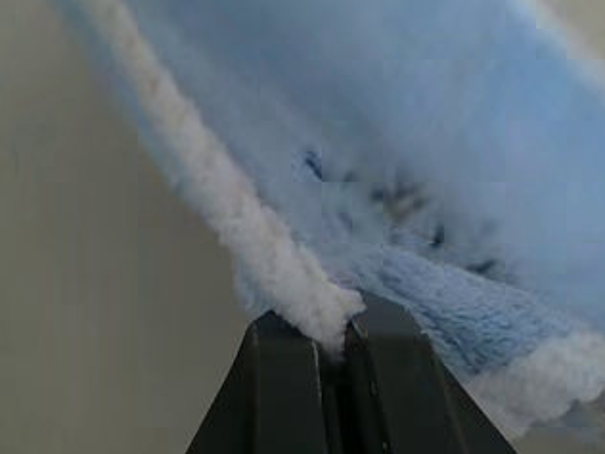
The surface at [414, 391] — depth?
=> 69mm.
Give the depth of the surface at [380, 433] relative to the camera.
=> 66mm.
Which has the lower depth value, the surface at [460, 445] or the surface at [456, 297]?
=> The surface at [460, 445].
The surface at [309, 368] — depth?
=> 73mm.
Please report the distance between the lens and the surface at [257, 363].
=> 73mm.
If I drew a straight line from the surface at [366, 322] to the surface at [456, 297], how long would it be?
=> 31mm.
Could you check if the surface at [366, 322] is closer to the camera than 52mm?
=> No.
